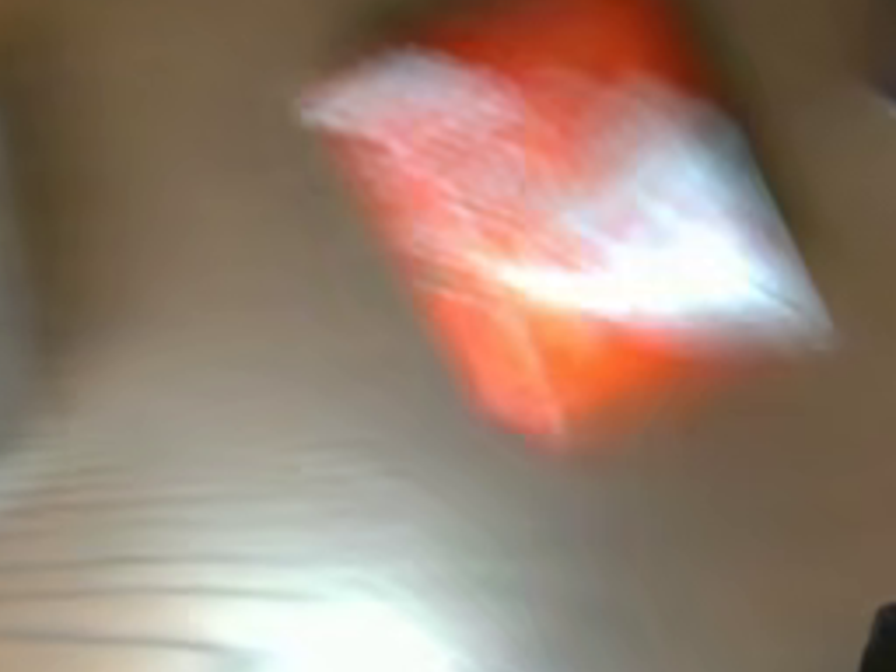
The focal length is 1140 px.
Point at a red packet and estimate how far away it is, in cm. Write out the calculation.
Position in the image: (537, 145)
Edge pixels: (458, 11), (676, 391)
Size in the image = sqrt((676 - 458)^2 + (391 - 11)^2) = 438 px
Physical size ≈ 9.4 cm
Depth = focal length * physical size / size in the image = 1140 * 9.4 / 438 = 24.5 cm
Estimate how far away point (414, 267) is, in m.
0.283
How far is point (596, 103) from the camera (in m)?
0.235
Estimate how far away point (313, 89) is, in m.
0.283
